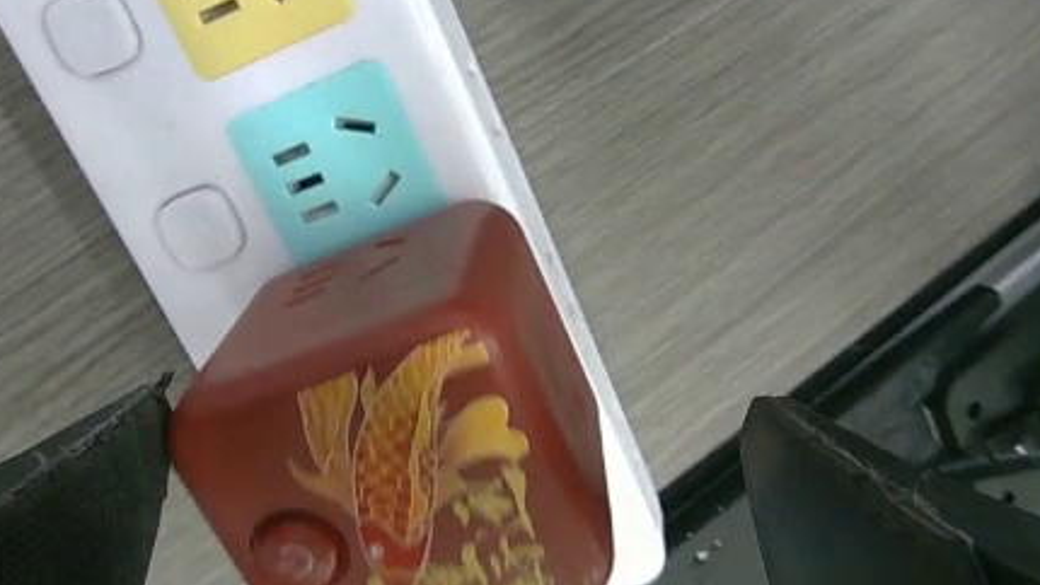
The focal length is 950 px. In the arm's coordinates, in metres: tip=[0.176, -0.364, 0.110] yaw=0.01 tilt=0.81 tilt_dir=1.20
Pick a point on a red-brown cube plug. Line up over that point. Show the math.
Red-brown cube plug: at (385, 433)
Where the gripper would land: (467, 416)
Error right in the image ≈ -0.016 m
Error up in the image ≈ 0.001 m
Image right, in the arm's axes = (cos(yaw), sin(yaw)) = (cos(0.01), sin(0.01)) = (1.000, 0.010)
Image up, in the arm's axes = (-sin(yaw), cos(yaw)) = (-0.010, 1.000)
Move = error right × image right + error up × image up = -0.016 × (1.000, 0.010) + 0.001 × (-0.010, 1.000) = (-0.016, 0.001) m
New position = tip + move = (0.176, -0.364) + (-0.016, 0.001) = (0.160, -0.363) m
Distance to move = √((-0.016)² + 0.001²) = 0.016 m
Lined up already (within 0.02 m)? 0.016 < 0.02, so yes
